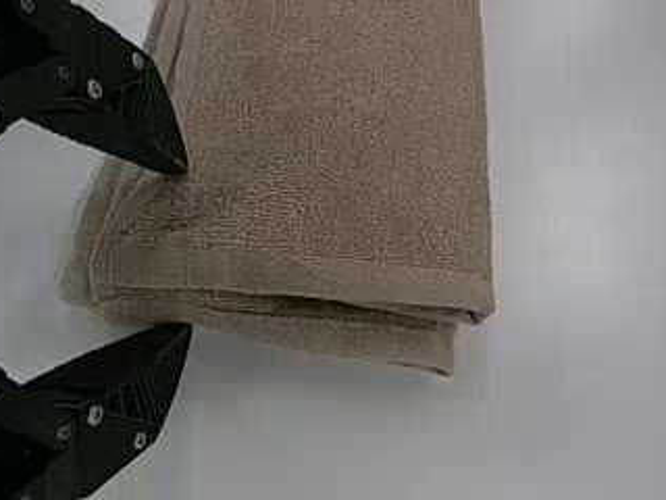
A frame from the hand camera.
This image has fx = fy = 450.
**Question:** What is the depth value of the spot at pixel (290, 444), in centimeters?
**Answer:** 18.3cm

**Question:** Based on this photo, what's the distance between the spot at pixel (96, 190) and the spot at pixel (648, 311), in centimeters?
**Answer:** 29.1cm

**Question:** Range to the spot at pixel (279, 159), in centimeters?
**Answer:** 20.8cm

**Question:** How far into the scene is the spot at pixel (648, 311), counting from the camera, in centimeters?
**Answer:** 24.5cm

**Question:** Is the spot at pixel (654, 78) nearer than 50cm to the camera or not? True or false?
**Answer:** true

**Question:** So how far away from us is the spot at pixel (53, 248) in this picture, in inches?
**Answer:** 7.7in

